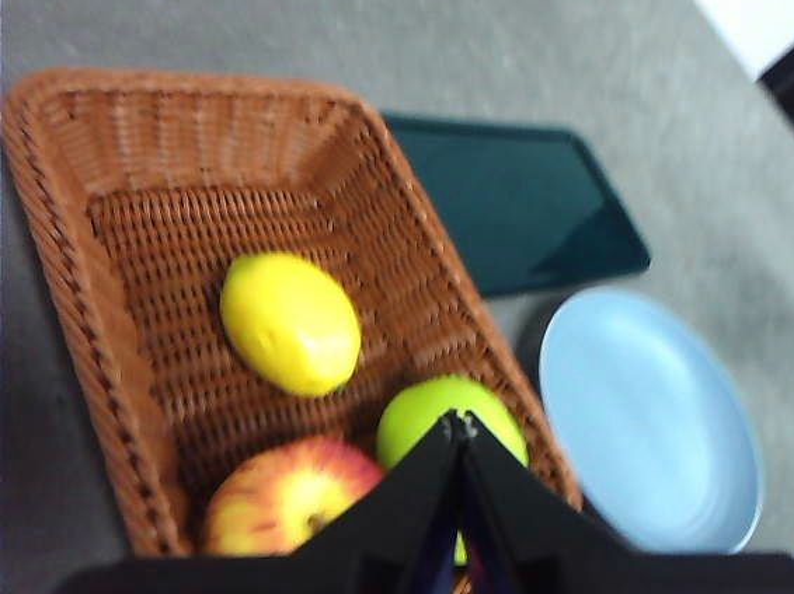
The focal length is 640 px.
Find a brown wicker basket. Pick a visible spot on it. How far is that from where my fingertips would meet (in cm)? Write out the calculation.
Where the fingertips would meet: pixel (459, 432), depth ~ 13.3 cm
Brown wicker basket: pixel (156, 150), depth ~ 34.1 cm
Ahead = object depth - fingertip depth = 34.1 - 13.3 = 20.8 cm
Right of the fingertips ~ -16.1 cm
Down from the fingertips ~ -10.9 cm
Distance = sqrt(ahead**2 + right**2 + down**2) = sqrt(20.8**2 + (-16.1)**2 + (-10.9)**2) = 28.5 cm
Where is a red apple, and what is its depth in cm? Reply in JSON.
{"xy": [288, 492], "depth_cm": 23.7}
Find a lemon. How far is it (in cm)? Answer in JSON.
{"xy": [291, 321], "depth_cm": 28.9}
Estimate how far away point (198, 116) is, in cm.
34.3
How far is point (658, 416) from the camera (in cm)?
48.3
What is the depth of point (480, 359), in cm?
35.0
